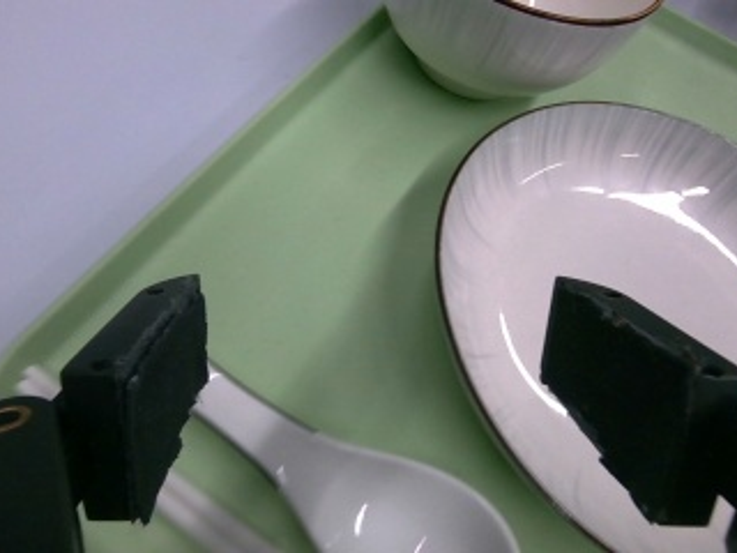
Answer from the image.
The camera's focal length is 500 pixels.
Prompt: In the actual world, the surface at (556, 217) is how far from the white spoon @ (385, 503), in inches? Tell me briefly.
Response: Taking depth into account, the surface at (556, 217) and the white spoon @ (385, 503) are 5.5 in apart.

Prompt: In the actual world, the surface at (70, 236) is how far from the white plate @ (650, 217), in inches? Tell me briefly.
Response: Taking depth into account, the surface at (70, 236) and the white plate @ (650, 217) are 9.5 in apart.

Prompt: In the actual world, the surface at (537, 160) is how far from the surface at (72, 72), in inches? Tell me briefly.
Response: Taking depth into account, the surface at (537, 160) and the surface at (72, 72) are 7.9 in apart.

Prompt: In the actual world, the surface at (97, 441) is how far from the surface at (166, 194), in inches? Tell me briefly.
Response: Taking depth into account, the surface at (97, 441) and the surface at (166, 194) are 5.5 in apart.

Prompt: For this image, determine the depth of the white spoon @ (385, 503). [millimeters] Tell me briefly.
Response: The z-distance from the camera to the white spoon @ (385, 503) is 153 mm.

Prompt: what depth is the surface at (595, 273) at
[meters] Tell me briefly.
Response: Relative to the camera, the surface at (595, 273) sits at a depth of 0.215 m.

